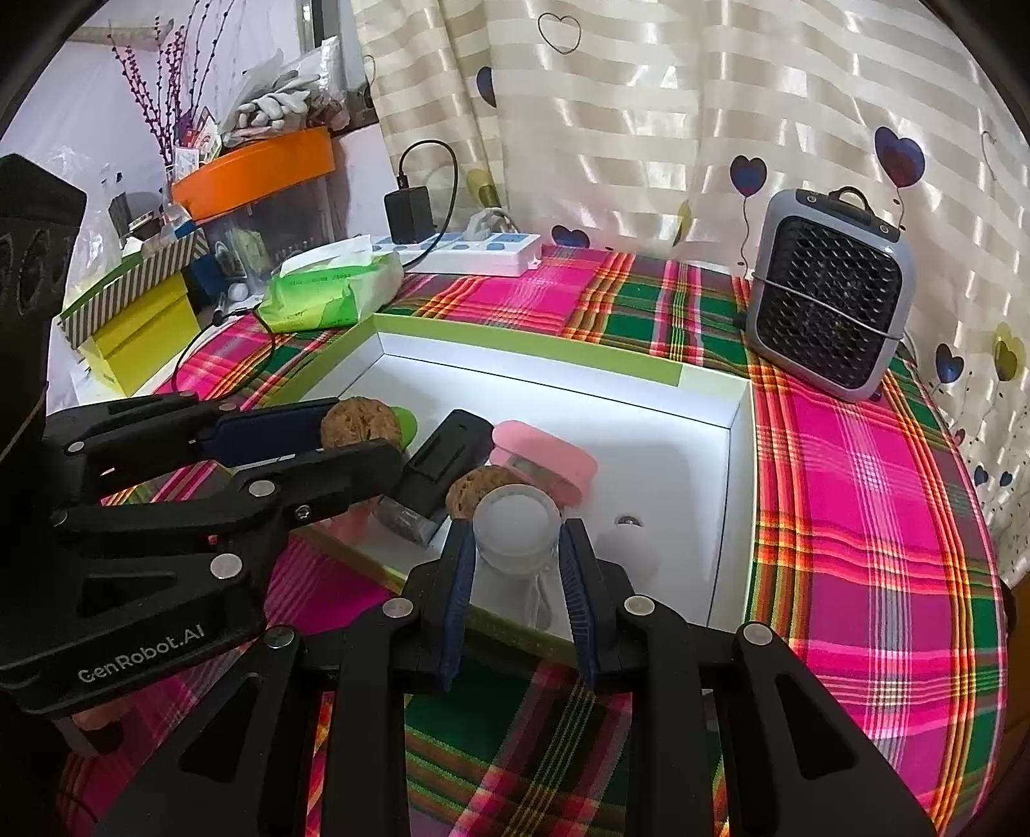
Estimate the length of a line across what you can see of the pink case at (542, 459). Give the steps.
Real size ≈ 4.9 cm
Edge pixels: (494, 428), (588, 490)
Size in pixels = sqrt((588 - 494)^2 + (490 - 428)^2) = 113 px
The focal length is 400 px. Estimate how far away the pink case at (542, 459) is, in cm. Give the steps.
Depth = focal length * real size / size in pixels = 400 * 4.9 / 113 = 17.3 cm
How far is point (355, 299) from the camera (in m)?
0.30
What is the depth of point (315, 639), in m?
0.07
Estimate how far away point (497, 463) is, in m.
0.18
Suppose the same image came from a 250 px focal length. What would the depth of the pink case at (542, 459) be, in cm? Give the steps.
Depth = focal length * real size / size in pixels = 250 * 4.9 / 113 = 10.8 cm
